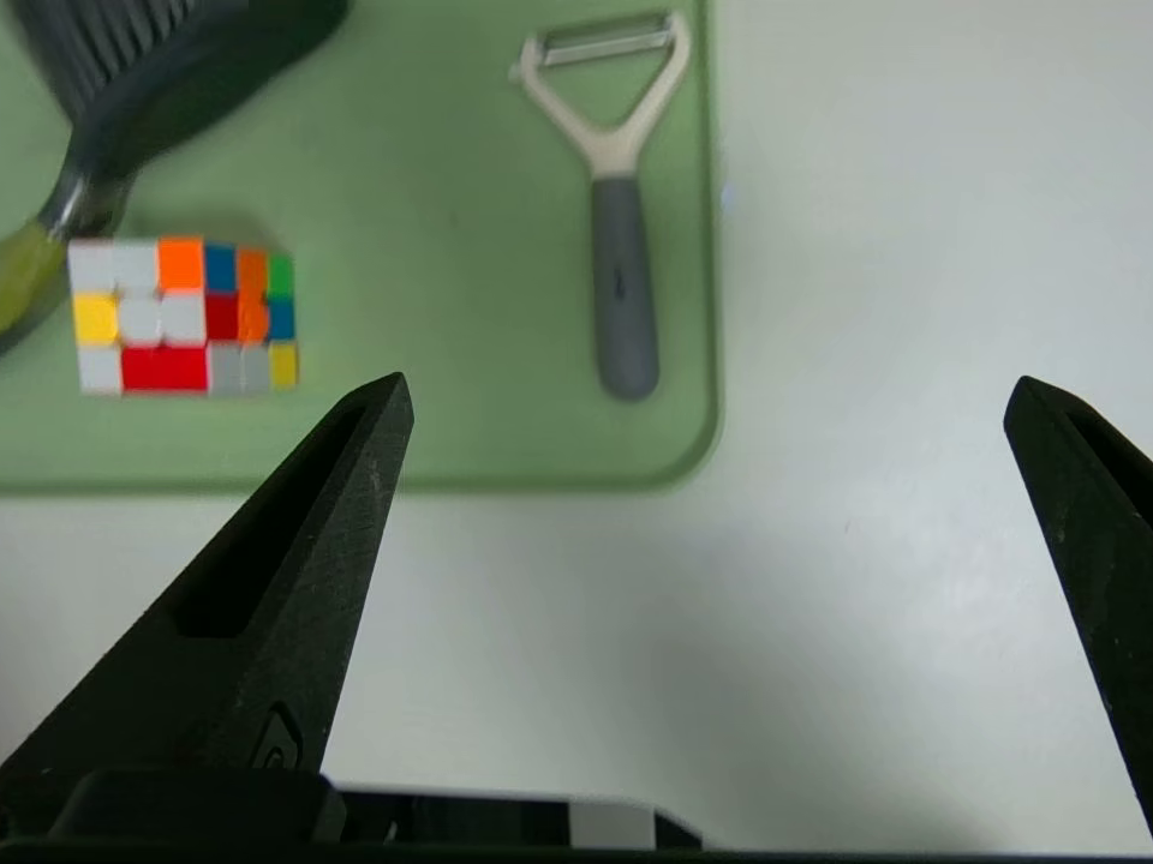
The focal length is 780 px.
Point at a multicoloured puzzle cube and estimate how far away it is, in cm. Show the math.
Location: (181, 298)
Edge pixels: (182, 237), (182, 393)
Apparent size = 393 - 237 = 156 px
Real size ≈ 5.6 cm
Depth = focal length · real size / apparent size = 780 · 5.6 / 156 = 28.0 cm
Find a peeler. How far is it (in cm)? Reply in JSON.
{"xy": [619, 37], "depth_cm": 30.0}
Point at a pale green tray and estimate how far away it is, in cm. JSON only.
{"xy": [395, 166], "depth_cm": 32.0}
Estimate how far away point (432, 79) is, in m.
0.313
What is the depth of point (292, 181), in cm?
32.7
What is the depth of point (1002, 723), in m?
0.316
